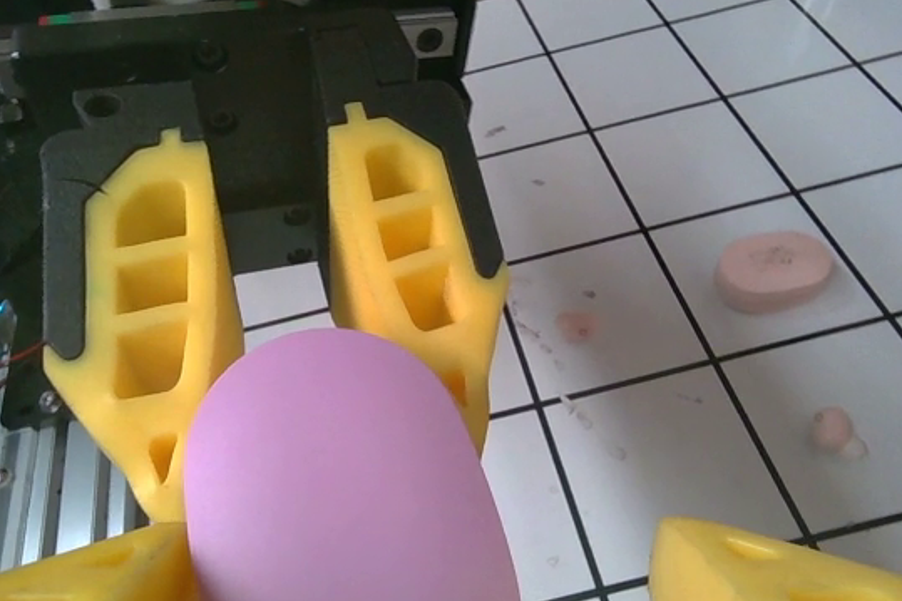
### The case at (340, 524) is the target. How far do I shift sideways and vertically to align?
Left by 1.1 centimeters / up by 1.3 centimeters.

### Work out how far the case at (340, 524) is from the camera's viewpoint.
8.1 centimeters.

